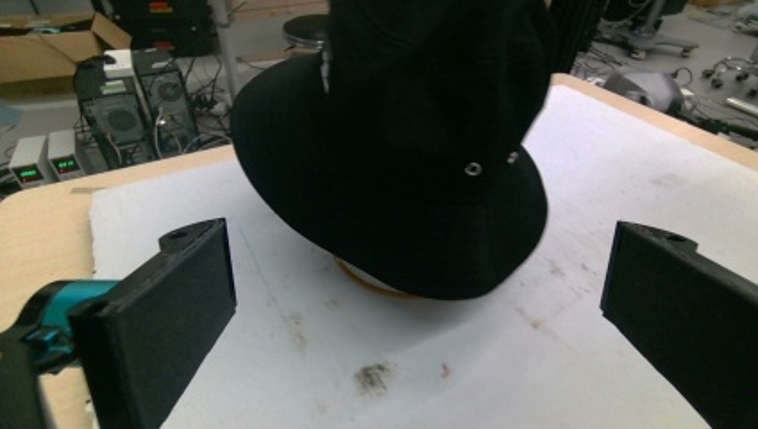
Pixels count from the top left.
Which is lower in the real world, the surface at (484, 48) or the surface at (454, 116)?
the surface at (454, 116)
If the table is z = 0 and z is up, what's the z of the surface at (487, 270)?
approximately 87 millimeters
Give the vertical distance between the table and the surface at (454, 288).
approximately 83 millimeters
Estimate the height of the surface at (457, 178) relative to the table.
approximately 146 millimeters
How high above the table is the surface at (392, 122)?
approximately 179 millimeters
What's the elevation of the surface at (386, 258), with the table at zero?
approximately 99 millimeters
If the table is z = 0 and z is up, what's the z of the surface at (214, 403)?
approximately 0 millimeters
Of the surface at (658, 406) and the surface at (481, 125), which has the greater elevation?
the surface at (481, 125)
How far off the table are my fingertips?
approximately 200 millimeters
